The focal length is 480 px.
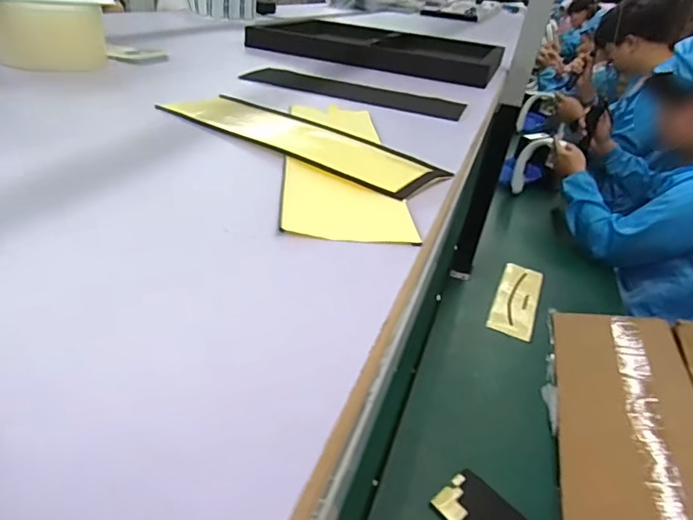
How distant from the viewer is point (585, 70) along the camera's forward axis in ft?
7.27

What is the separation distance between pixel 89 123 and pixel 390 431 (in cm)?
59.6

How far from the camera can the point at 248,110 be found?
498 millimetres

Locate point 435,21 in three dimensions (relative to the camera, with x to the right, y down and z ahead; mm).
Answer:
(394, -1064, 2147)

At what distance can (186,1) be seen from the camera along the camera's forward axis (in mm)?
1135

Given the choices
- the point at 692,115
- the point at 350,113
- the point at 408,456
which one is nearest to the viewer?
the point at 350,113

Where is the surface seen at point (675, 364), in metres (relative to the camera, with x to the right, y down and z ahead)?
(0.567, 0.181, 0.855)

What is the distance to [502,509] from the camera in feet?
2.12

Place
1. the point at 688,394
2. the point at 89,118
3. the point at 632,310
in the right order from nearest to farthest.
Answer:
the point at 89,118, the point at 688,394, the point at 632,310

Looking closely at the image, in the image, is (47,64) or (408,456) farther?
(408,456)

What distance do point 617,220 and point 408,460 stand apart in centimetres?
89.2

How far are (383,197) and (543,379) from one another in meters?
0.69

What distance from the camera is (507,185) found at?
1.66 m

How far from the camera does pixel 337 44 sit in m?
0.78

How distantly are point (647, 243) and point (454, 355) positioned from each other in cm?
65.0

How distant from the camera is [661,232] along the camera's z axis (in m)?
1.19

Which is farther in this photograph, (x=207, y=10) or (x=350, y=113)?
(x=207, y=10)

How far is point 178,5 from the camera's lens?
1.15 m

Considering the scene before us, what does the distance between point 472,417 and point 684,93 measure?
1.02m

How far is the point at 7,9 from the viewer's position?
52.1 centimetres

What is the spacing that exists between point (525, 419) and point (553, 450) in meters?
0.07

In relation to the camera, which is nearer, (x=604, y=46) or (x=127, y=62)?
(x=127, y=62)

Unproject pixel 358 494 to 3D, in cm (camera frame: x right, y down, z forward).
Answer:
(1.5, 32.2, 65.6)
